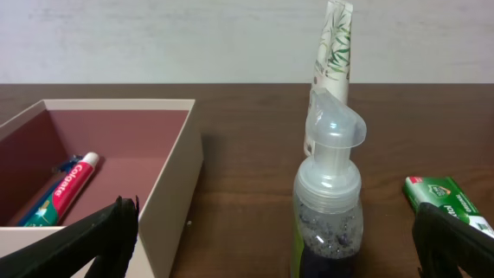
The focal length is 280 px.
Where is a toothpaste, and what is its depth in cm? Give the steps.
Position in the image: (54, 207)
Edge pixels: (56, 186), (73, 200)
Size in the image = √((73 - 56)² + (200 - 186)²) = 22 px
Real size ≈ 2.4 cm
Depth = focal length × real size / size in the image = 280 × 2.4 / 22 = 30.5 cm
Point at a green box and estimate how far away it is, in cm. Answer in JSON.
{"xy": [437, 190], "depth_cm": 30.1}
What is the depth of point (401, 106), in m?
0.53
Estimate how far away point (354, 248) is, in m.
0.17
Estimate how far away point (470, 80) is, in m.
0.63
